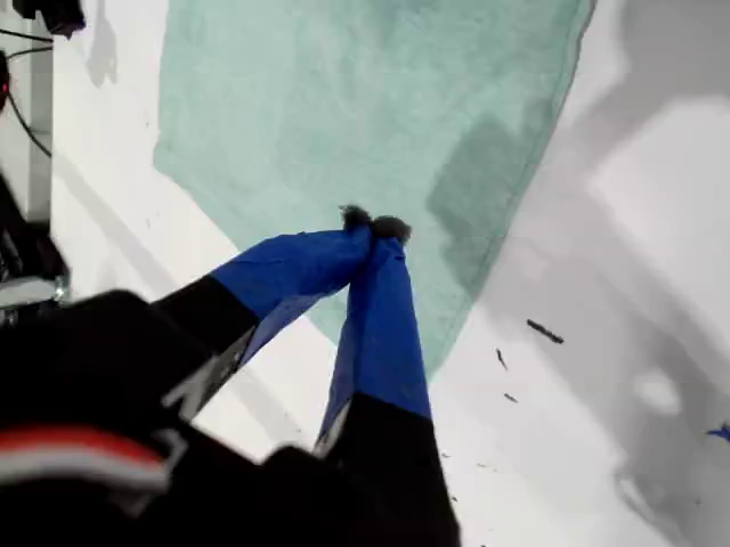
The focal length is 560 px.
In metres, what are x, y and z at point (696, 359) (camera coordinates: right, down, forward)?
(0.107, 0.027, 0.180)

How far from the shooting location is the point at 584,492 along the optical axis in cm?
21.5

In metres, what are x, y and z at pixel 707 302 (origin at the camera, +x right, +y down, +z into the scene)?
(0.107, 0.009, 0.174)

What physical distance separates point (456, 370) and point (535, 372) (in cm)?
3.5

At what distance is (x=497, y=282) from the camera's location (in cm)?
21.7

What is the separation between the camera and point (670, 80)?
166 mm

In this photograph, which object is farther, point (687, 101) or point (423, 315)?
point (423, 315)

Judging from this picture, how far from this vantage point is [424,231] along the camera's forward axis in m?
0.23

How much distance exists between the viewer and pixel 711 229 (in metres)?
0.17

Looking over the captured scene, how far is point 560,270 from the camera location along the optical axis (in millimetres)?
201

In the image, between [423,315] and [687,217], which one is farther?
[423,315]

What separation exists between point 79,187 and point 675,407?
52.4 centimetres

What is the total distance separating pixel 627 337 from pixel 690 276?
0.095ft

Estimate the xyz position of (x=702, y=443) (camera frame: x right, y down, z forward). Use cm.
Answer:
(11.1, 5.5, 18.4)

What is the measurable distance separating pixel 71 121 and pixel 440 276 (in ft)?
1.42

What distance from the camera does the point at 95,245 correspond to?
0.55m

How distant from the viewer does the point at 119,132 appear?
1.481 ft

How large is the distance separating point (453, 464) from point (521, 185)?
5.03 inches

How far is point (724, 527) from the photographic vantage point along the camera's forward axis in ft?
0.61

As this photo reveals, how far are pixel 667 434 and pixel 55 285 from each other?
81.3cm

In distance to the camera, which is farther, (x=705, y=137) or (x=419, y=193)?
(x=419, y=193)
